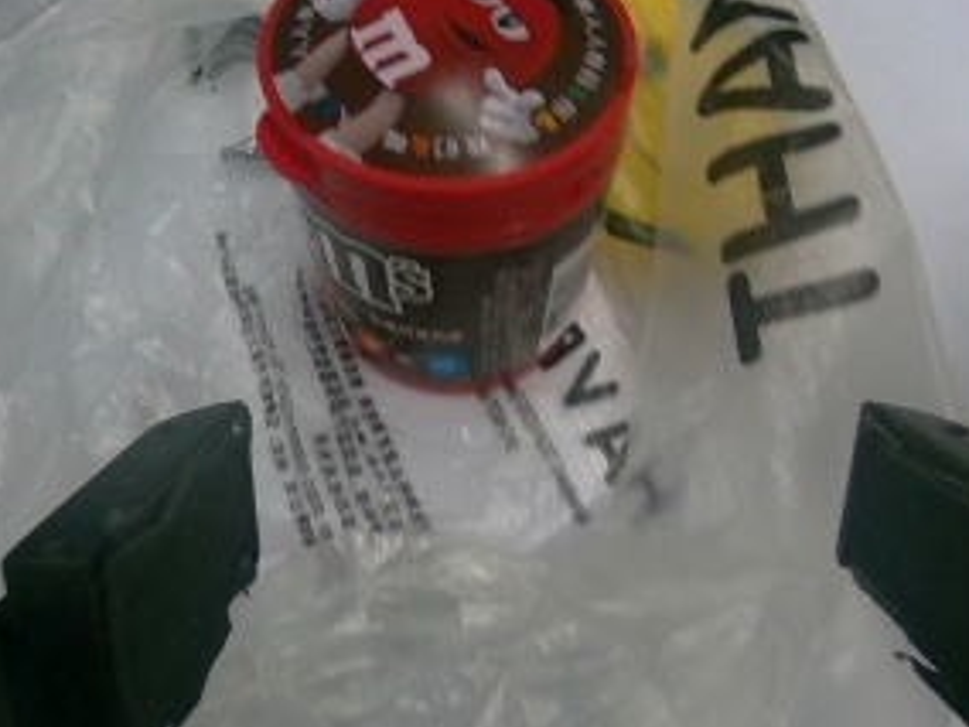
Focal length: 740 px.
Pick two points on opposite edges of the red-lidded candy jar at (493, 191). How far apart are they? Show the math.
Real size: about 5.2 cm
Edge pixels: (298, 191), (605, 191)
Apparent size = 605 - 298 = 307 px
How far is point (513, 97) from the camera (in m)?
0.116
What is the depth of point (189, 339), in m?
0.177
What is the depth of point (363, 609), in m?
0.131
